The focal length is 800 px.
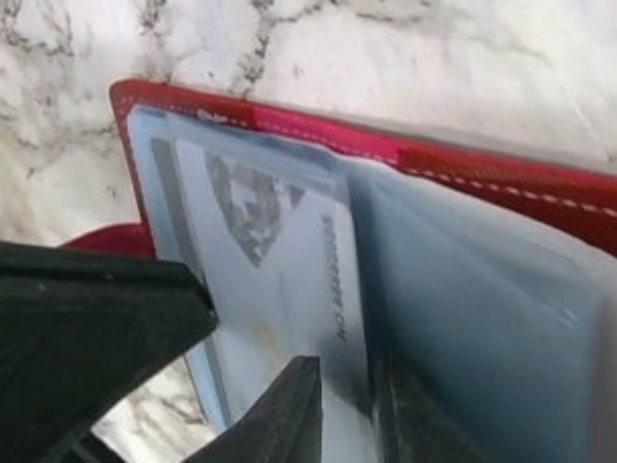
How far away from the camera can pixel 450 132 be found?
11.9 cm

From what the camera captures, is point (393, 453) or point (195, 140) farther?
point (195, 140)

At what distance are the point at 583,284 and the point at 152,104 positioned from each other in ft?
0.401

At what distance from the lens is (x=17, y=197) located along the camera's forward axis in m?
0.319

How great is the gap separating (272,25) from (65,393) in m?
0.089

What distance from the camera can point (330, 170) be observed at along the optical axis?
13.2cm

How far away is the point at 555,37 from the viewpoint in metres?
0.098

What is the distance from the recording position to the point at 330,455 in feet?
0.556

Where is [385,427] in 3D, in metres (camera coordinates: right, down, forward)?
(0.011, 0.027, 0.108)

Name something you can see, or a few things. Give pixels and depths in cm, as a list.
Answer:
- credit card (272,247): 15.2 cm

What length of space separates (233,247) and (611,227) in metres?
0.087

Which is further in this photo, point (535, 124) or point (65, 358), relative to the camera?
point (65, 358)

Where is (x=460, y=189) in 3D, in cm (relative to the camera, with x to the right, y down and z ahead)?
(2.2, -0.6, 11.6)

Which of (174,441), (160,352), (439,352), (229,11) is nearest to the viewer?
(439,352)

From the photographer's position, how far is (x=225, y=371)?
19.8 cm

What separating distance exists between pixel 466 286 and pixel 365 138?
33mm

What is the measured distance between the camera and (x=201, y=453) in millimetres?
96

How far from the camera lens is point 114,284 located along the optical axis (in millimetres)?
173
